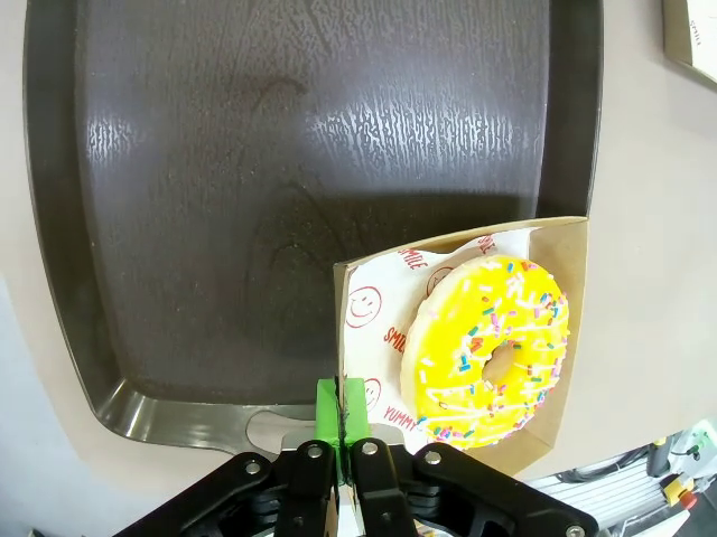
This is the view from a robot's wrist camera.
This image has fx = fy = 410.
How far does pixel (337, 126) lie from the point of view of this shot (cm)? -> 18.5 cm
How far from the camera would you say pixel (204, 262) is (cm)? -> 20.5 cm
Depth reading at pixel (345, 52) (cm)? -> 17.2 cm
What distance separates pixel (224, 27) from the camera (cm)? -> 16.1 cm
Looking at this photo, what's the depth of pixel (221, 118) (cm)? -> 17.8 cm
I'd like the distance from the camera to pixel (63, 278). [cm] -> 18.2 cm
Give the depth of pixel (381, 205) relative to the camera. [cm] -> 20.2 cm
